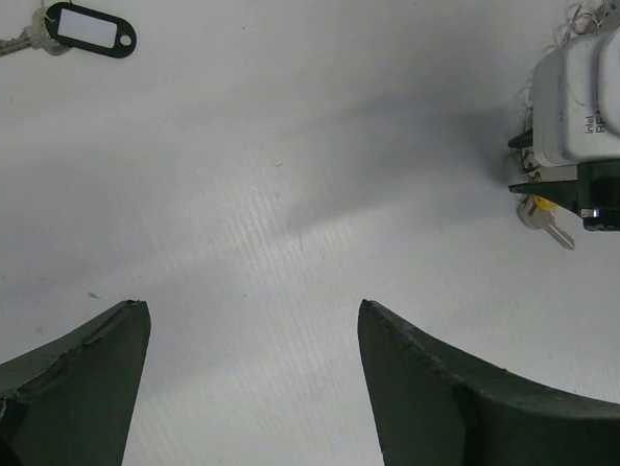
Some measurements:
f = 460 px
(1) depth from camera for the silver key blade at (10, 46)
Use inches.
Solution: 9.6 in.
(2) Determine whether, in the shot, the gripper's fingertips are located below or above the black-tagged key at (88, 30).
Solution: Below.
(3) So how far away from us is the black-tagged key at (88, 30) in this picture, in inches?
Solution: 9.8 in.
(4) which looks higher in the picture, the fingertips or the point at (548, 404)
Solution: The fingertips.
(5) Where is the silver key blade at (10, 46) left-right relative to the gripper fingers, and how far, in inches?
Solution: 5.2 in left.
